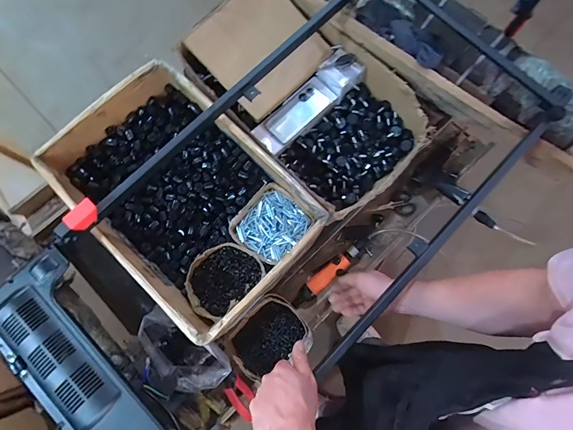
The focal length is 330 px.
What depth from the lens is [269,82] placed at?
2.572ft

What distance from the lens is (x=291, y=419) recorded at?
1.531ft

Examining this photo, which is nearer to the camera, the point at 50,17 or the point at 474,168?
the point at 474,168

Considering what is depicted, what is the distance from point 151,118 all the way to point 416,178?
67.7 cm

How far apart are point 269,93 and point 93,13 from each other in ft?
5.473

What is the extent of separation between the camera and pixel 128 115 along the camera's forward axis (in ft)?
2.567

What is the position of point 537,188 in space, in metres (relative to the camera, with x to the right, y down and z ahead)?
(0.903, -0.095, 1.197)

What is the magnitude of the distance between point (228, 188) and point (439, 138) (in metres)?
0.602

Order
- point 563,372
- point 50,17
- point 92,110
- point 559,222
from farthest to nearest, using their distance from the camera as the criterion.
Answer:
point 50,17 > point 559,222 > point 92,110 > point 563,372

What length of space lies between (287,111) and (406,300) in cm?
50.6

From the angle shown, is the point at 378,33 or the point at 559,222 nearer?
the point at 378,33

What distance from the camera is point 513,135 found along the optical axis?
0.685 m

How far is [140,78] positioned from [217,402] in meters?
0.753

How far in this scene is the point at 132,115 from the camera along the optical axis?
796mm

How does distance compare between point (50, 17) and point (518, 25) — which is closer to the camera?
point (518, 25)

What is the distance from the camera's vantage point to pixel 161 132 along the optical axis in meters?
0.783

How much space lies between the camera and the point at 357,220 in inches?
34.39

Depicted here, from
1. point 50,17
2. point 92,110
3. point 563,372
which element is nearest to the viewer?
point 563,372

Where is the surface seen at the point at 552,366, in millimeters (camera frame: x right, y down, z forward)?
(221, 126, 277)

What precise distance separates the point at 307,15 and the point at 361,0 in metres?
0.135

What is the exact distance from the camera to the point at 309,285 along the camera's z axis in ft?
2.577

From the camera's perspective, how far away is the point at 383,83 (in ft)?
2.569

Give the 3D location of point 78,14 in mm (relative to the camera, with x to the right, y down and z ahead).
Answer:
(-1132, -1091, 1808)
